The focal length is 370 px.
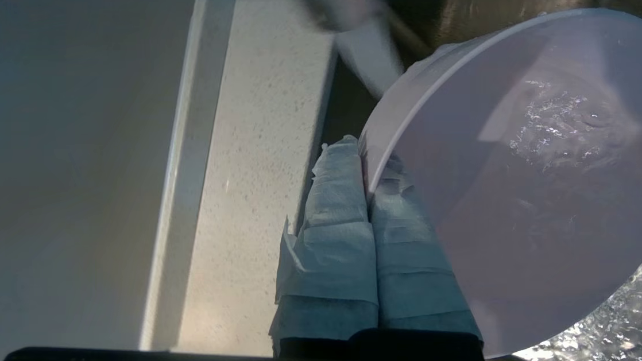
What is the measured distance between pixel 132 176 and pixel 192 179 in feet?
0.230

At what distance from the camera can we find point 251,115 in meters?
0.416

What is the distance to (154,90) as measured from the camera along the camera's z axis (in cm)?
39.3

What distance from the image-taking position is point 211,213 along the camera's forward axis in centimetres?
44.8

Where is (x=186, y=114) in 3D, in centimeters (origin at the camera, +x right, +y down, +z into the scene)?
(-15.4, -7.5, 42.2)

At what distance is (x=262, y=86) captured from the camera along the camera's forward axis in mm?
408

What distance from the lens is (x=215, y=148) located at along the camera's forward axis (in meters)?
0.445

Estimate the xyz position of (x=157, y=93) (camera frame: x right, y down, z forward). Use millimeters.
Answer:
(-176, -94, 397)

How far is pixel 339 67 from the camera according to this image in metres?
0.375

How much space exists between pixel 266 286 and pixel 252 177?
4.71 inches

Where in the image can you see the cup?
[530,177]

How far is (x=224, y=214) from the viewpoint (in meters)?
0.437

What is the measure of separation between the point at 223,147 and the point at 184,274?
0.168 metres

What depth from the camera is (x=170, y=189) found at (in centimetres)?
42.9

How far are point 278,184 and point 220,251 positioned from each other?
0.118 meters
